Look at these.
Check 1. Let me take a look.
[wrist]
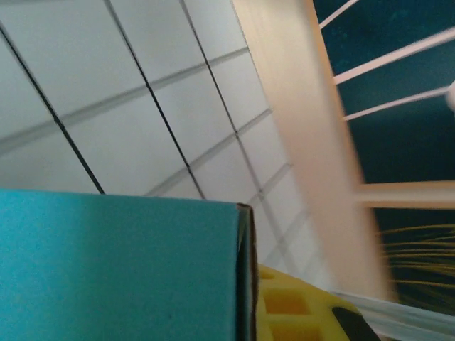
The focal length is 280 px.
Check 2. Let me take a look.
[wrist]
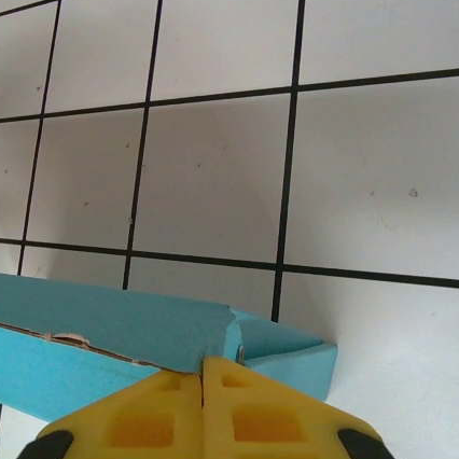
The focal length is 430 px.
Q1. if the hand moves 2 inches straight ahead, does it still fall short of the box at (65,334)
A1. No

